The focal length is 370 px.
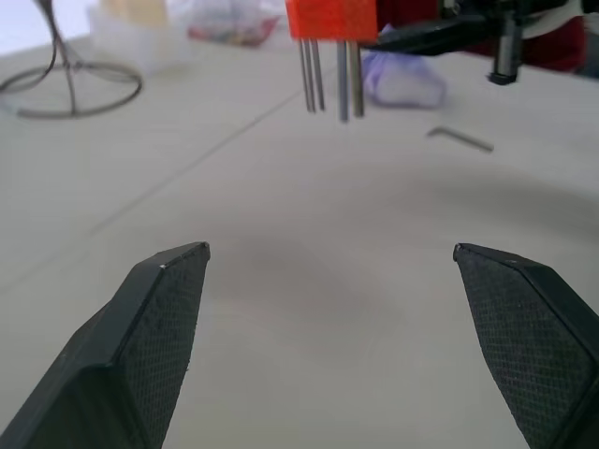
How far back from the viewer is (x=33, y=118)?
38.7 cm

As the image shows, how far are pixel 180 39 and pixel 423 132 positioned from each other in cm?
34.5

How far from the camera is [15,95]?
423 millimetres

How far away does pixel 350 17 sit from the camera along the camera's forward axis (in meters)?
0.163

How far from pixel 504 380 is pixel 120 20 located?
0.564m

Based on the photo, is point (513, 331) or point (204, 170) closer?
point (513, 331)

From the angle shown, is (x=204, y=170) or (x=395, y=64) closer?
(x=204, y=170)

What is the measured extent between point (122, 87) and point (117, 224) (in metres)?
0.263

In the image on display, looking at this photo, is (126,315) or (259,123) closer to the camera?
(126,315)

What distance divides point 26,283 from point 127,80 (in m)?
0.334

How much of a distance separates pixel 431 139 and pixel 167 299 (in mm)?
401

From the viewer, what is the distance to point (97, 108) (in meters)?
0.407

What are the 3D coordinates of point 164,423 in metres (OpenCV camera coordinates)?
(-0.025, 0.037, 0.070)

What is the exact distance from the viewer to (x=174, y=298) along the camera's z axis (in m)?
0.076

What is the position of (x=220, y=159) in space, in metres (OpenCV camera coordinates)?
(-0.074, -0.063, 0.350)

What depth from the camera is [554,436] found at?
0.063 metres

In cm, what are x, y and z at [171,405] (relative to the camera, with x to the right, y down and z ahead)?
(-2.5, 3.5, 7.3)

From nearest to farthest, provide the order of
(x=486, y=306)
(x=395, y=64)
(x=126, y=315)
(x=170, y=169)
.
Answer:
(x=126, y=315) < (x=486, y=306) < (x=170, y=169) < (x=395, y=64)

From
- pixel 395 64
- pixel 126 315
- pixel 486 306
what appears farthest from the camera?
pixel 395 64

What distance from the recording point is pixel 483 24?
200mm

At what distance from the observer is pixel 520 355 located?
7.4 centimetres

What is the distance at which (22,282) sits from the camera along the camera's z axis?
231 millimetres

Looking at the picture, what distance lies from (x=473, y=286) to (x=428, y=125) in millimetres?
391
